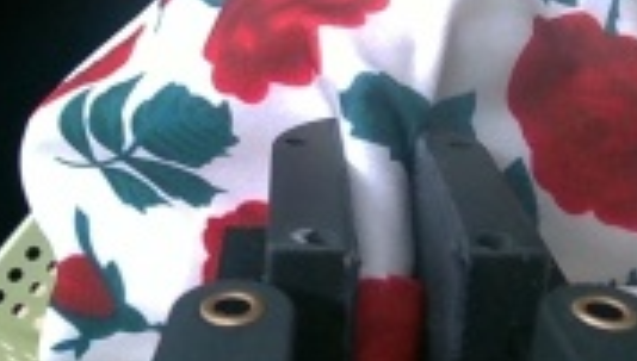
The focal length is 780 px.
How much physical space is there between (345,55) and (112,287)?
5.5cm

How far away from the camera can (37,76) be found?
41.39 inches

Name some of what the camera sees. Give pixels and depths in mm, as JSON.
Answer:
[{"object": "fabric", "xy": [391, 216], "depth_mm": 92}, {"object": "cloth", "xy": [535, 33], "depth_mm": 111}]

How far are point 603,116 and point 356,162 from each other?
0.04 meters

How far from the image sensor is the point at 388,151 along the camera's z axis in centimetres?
9.5

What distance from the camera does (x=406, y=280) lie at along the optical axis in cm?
8.9

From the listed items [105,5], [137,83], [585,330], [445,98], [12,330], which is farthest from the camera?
[105,5]

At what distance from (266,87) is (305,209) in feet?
0.10

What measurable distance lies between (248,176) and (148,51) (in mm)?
36

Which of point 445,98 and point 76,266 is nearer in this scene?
point 445,98

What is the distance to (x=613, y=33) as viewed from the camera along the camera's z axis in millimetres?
117

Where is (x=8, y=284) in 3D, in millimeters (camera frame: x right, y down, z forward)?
(-171, 57, 429)

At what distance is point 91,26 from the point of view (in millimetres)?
1076

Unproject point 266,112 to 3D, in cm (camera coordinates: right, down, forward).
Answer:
(-0.7, -1.0, 10.8)

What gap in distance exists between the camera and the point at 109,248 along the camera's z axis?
0.409 ft

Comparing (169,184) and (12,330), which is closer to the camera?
(169,184)

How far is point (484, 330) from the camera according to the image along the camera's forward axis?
0.08 metres

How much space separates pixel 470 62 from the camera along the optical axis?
103mm
